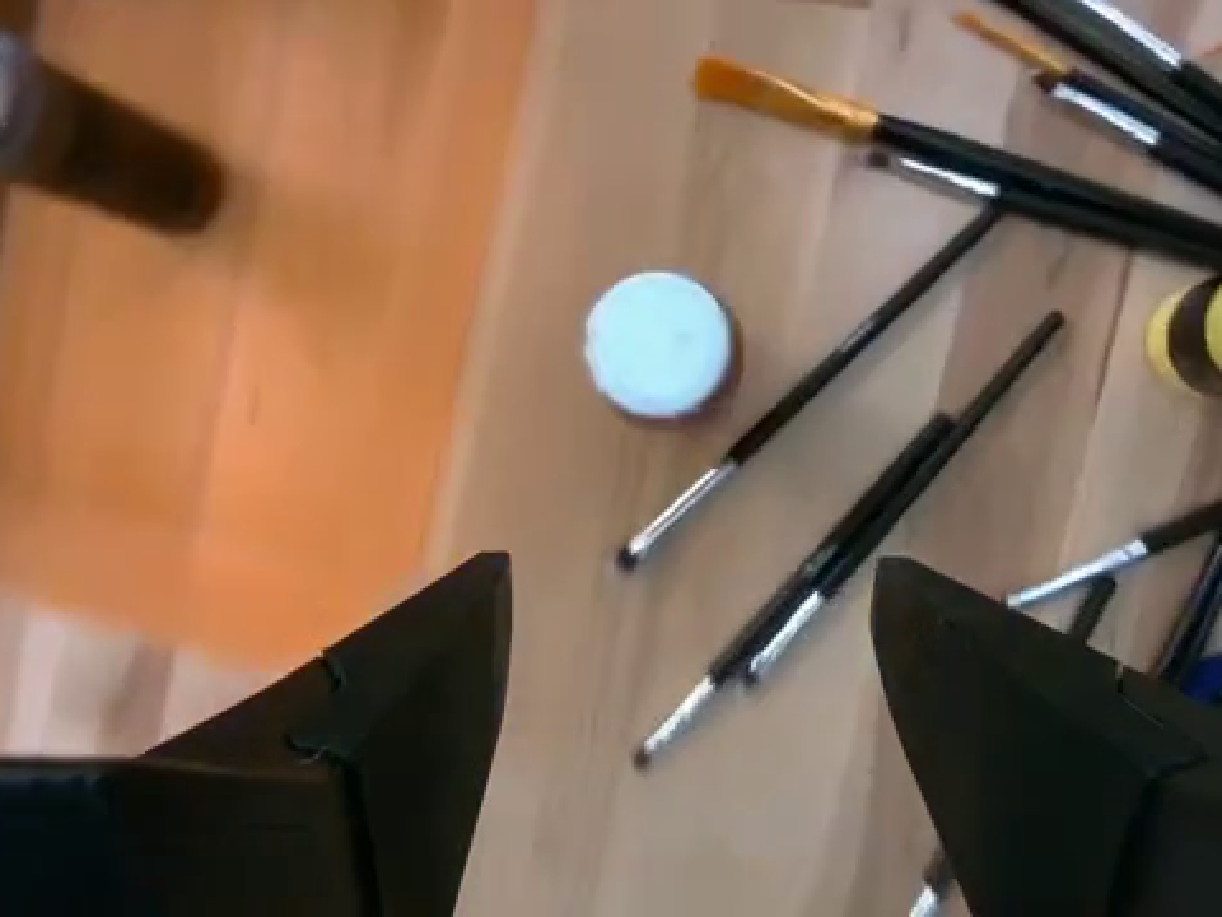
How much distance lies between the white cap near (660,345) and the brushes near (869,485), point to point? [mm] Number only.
117
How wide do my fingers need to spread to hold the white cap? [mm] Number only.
28
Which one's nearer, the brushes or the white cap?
white cap
